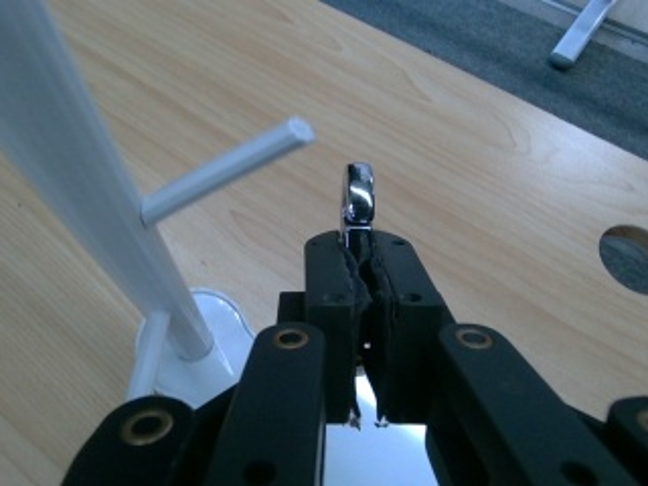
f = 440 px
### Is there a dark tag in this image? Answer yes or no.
no

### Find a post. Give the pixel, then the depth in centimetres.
<61, 152>, 8.5 cm

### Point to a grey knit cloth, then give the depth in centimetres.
no grey knit cloth in this image

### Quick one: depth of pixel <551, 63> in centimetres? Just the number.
135.6

